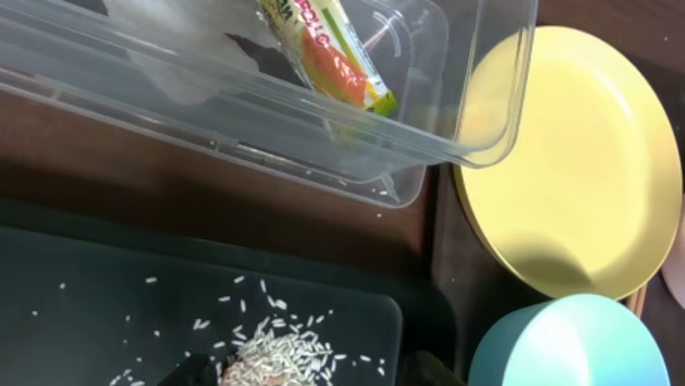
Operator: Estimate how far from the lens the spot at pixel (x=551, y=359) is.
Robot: About 31.5 cm from the camera.
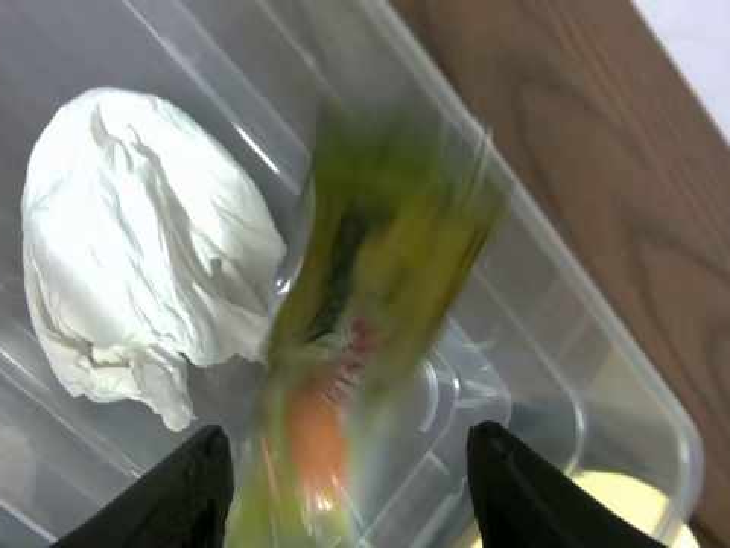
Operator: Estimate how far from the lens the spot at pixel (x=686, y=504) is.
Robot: About 29.3 cm from the camera.
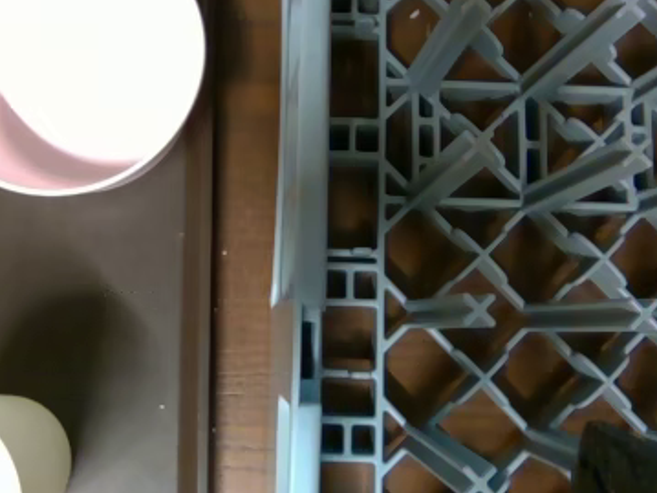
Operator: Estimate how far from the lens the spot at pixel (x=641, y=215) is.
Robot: About 28.6 cm from the camera.
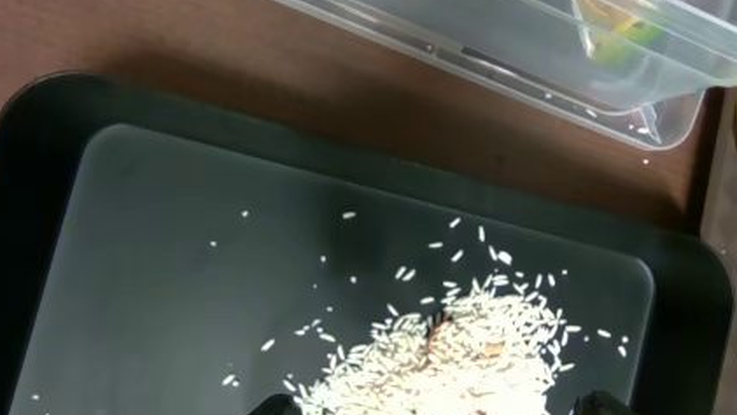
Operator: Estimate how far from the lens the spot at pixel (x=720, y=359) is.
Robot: About 21.0 cm from the camera.
